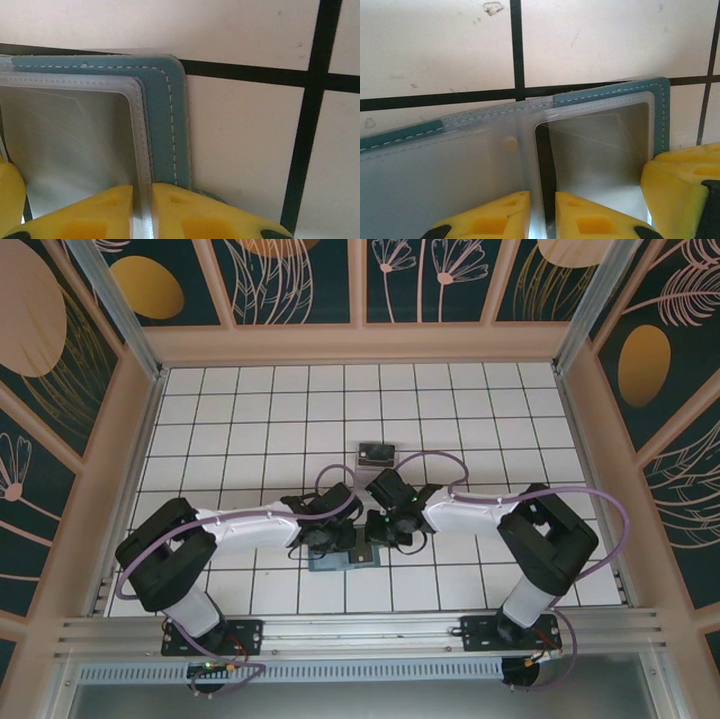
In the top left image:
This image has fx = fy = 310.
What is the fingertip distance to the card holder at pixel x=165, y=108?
3.2cm
